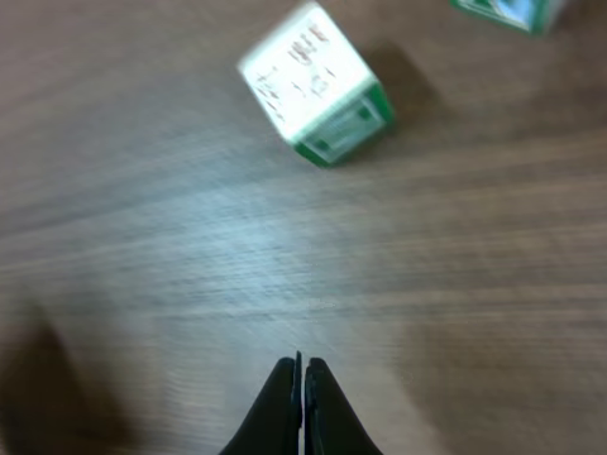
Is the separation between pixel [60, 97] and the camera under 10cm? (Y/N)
N
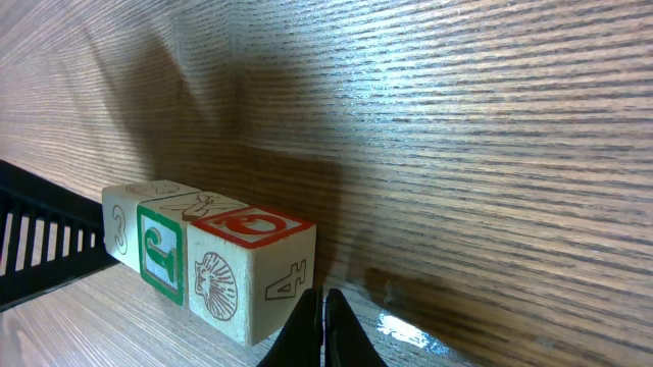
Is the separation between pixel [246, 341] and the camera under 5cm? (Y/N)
N
